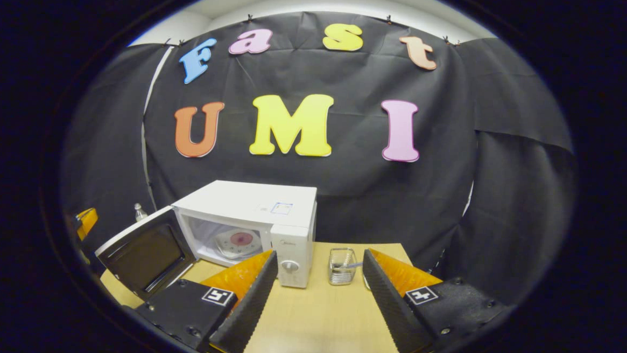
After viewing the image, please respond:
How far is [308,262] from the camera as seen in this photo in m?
0.396

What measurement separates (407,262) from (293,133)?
0.745 m

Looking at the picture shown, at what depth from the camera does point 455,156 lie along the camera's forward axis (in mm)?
625

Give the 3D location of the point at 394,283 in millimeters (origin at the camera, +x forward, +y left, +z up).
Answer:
(78, -51, -75)

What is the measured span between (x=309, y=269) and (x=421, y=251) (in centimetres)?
74.4

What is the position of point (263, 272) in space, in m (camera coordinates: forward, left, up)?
(0.099, 0.035, -0.076)

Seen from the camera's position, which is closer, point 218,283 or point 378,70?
point 218,283

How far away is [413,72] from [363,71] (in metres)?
0.253

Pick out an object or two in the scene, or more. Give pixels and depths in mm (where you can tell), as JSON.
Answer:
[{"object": "small clear container", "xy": [342, 266]}, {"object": "white microwave oven", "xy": [253, 214], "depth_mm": 396}, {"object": "wooden table", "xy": [312, 317], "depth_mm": 295}]

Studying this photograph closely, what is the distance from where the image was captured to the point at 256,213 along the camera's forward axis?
0.408 meters

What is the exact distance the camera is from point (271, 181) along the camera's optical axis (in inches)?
29.48

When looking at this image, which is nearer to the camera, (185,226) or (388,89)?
(185,226)

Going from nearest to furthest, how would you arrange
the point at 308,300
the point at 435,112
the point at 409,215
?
the point at 308,300, the point at 435,112, the point at 409,215

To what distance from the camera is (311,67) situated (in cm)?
64.0

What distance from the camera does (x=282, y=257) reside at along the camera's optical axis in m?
0.357

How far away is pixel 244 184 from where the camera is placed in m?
0.644

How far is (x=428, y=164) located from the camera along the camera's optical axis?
664 mm

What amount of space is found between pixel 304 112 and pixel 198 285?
73.1cm
